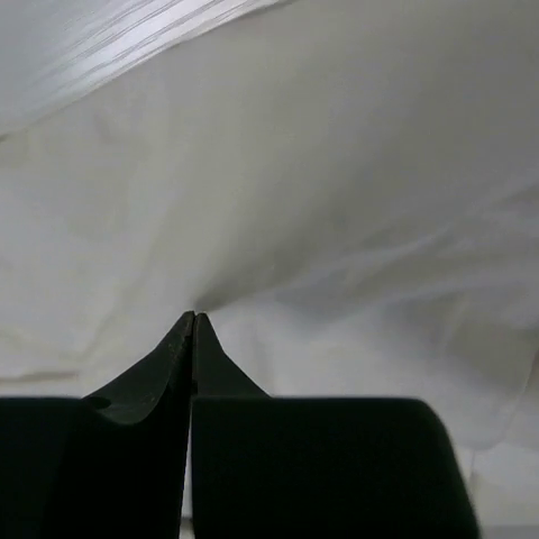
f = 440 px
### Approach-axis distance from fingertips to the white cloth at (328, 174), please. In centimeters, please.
about 3.6 cm

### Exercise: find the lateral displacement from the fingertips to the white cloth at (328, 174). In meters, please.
0.044 m to the right

